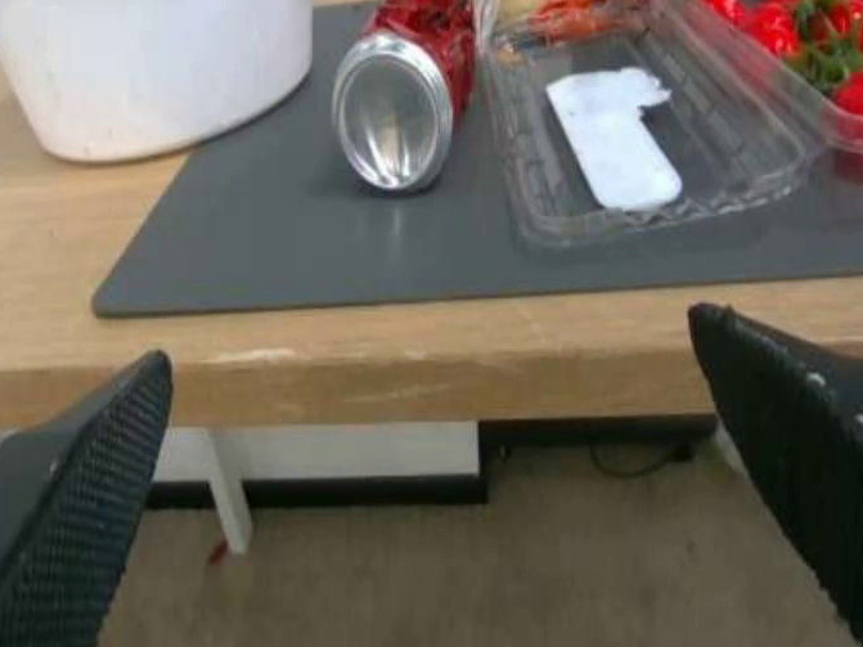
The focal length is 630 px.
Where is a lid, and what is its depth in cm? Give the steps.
Pixel: (394, 112)
Endpoints: (332, 112), (453, 112)
Span in the image = 453 - 332 = 121 px
Real span ≈ 5.5 cm
Depth = focal length * real span / span in the image = 630 * 5.5 / 121 = 28.6 cm
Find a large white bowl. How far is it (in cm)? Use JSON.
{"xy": [144, 19], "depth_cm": 33.2}
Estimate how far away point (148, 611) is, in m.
1.078
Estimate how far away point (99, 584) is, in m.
0.091
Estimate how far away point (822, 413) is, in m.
0.086
